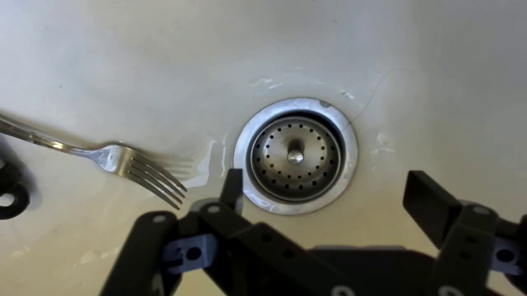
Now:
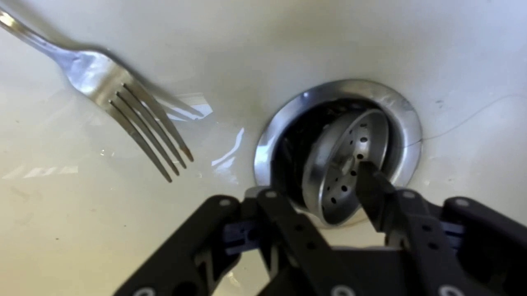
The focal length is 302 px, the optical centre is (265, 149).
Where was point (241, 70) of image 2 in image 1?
[201, 123]
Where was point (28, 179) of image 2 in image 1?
[95, 240]
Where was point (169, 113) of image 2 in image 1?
[168, 167]
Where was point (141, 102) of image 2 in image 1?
[146, 165]
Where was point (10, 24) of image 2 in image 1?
[60, 147]
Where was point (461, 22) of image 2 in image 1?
[328, 40]
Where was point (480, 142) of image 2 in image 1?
[393, 109]
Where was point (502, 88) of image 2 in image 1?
[384, 68]
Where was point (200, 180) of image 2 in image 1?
hidden
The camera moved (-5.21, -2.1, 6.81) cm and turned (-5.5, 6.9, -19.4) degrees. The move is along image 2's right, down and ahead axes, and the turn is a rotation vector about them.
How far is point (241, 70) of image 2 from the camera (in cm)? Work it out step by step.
Match in image 1: (201, 123)
Lens distortion: small
With the camera's turn undone = (201, 123) rotated by (5.5, -6.9, 19.4) degrees = (179, 65)
Disparity in x = 179 - 241 = -62 px
Pixels from centre = 179 - 265 = -86 px
Depth = (focal length × move right - pixels from centre × move ahead) / disparity = (302 × (-5.21) - (-86) × 6.81) / (-62) = (-1573.42 - (-585.66)) / (-62) = -987.76 / (-62) = 15.9 cm
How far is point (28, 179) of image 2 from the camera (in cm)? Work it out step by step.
Match in image 1: (95, 240)
Lens distortion: small
With the camera's turn undone = (95, 240) rotated by (5.5, -6.9, 19.4) degrees = (29, 144)
Disparity in y = 144 - 179 = -35 px
Pixels from centre = 144 - 149 = -5 px
Depth = (focal length × move down - pixels from centre × move ahead) / disparity = (302 × (-2.1) - (-5) × 6.81) / (-35) = (-634.2 - (-34.05)) / (-35) = -600.15 / (-35) = 17.1 cm
